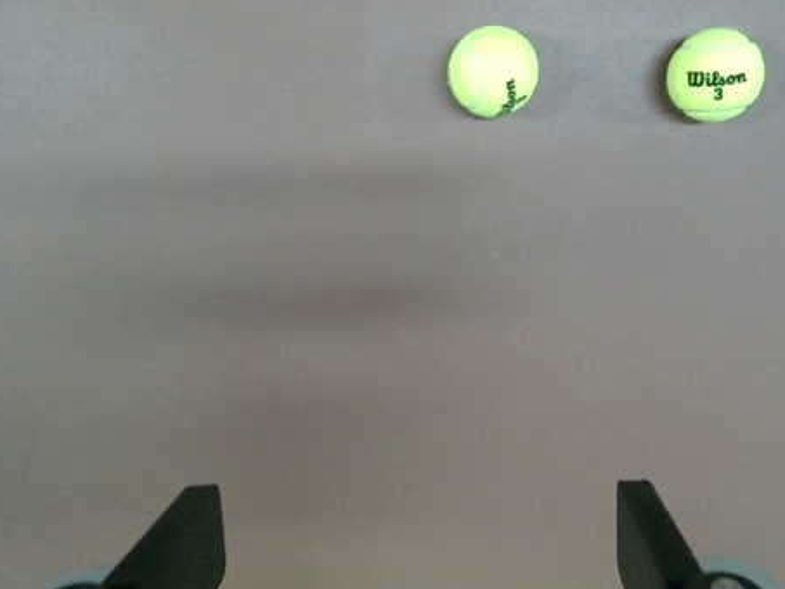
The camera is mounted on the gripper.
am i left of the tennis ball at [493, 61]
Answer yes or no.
Yes
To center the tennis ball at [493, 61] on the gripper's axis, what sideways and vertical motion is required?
The in-plane displacement from the gripper axis to the tennis ball at [493, 61] amounts to 3.4 cm right and 15.8 cm up.
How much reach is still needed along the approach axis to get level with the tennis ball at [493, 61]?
For the fingertips to be even with the tennis ball at [493, 61], the arm must advance 34.0 cm.
